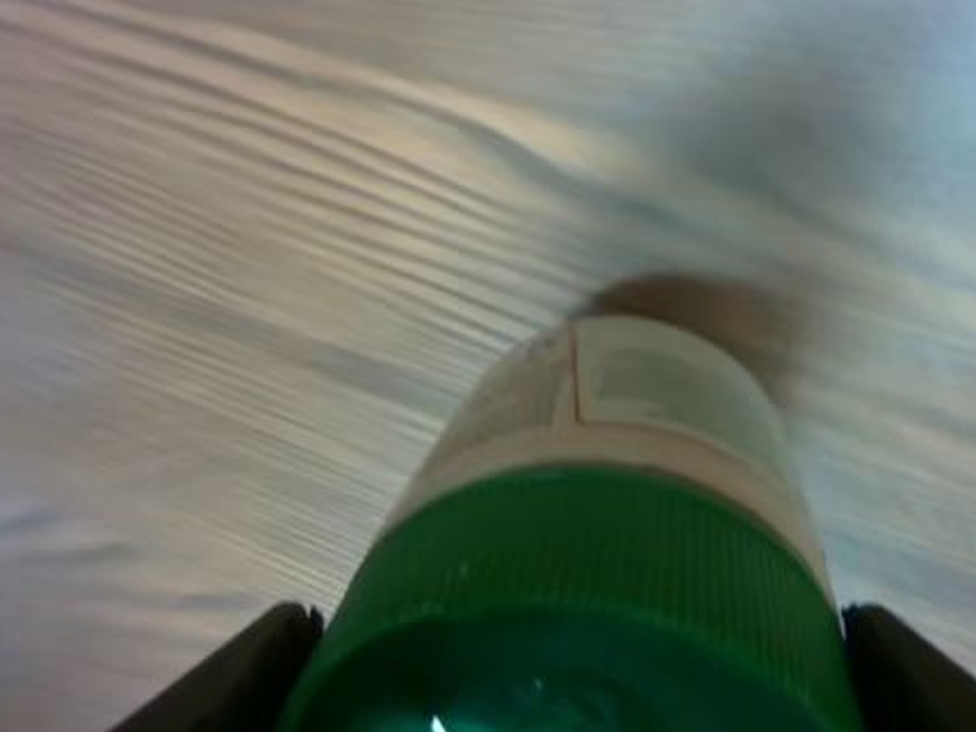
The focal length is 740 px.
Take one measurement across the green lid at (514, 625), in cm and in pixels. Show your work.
True span ~ 5.6 cm
Opposite edges: (331, 625), (838, 625)
Apparent span = 838 - 331 = 507 px
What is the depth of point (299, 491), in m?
0.217
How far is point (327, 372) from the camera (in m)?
0.204
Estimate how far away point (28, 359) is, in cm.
23.1
